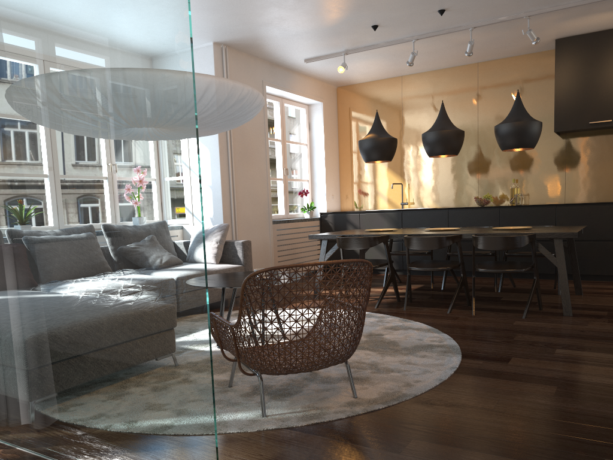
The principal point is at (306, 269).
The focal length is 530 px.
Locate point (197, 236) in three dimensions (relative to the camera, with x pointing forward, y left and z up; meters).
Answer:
(1.56, 0.32, 0.10)

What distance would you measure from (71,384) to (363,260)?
132 centimetres

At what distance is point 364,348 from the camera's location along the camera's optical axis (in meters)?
3.55

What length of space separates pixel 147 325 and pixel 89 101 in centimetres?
76

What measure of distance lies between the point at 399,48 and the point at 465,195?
2.21 m

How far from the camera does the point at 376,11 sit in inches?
198

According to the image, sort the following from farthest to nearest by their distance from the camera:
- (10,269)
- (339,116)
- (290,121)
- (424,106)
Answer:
(290,121) → (339,116) → (424,106) → (10,269)

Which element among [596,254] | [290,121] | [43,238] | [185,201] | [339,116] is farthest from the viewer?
[290,121]

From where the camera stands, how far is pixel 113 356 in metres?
1.83

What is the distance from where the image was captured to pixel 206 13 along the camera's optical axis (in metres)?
4.92

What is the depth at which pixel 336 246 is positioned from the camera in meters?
5.43

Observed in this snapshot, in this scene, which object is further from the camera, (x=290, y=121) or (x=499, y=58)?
(x=290, y=121)

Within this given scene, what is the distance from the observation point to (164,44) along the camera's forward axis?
153 centimetres

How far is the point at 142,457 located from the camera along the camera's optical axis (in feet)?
5.93

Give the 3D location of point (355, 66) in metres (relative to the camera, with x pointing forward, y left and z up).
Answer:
(7.01, -0.65, 2.69)

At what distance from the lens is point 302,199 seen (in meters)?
55.2

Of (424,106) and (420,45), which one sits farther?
(424,106)

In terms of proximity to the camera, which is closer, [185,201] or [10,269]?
[185,201]

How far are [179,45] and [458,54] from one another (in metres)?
5.97

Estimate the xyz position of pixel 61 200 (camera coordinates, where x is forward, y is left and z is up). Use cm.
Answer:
(187, 86, 24)

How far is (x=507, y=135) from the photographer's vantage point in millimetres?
4749

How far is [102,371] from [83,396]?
16 cm

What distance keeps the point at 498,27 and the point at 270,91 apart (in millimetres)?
2835
